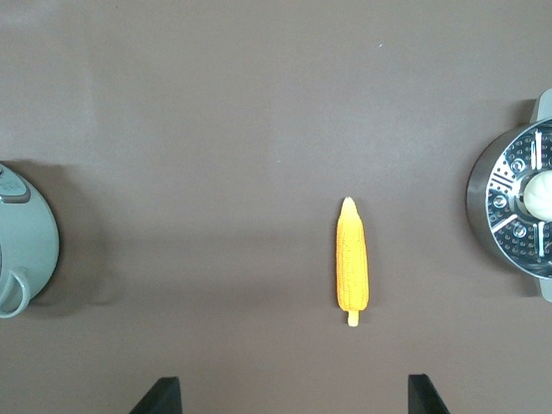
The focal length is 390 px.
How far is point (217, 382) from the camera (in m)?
0.683
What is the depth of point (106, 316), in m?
0.668
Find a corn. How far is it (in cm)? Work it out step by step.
Pixel: (350, 268)
Endpoints: (348, 196), (354, 326)
Span in the image = sqrt((354 - 348)**2 + (326 - 196)**2) = 130 px
True span ~ 21.6 cm
Depth = focal length * true span / span in the image = 390 * 21.6 / 130 = 64.8 cm
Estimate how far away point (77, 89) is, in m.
0.611
